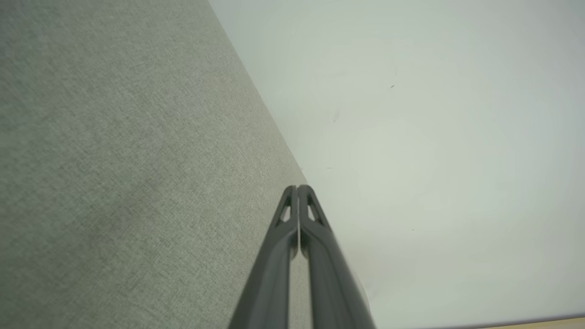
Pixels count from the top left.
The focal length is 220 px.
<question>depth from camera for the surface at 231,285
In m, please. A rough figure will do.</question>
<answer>Its depth is about 0.19m.</answer>
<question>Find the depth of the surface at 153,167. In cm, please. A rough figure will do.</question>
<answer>I'd say 15cm.</answer>
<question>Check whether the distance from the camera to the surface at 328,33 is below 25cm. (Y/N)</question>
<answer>N</answer>
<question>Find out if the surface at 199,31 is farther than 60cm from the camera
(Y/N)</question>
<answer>N</answer>
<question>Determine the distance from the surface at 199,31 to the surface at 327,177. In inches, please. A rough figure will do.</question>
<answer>Looks like 24in.</answer>
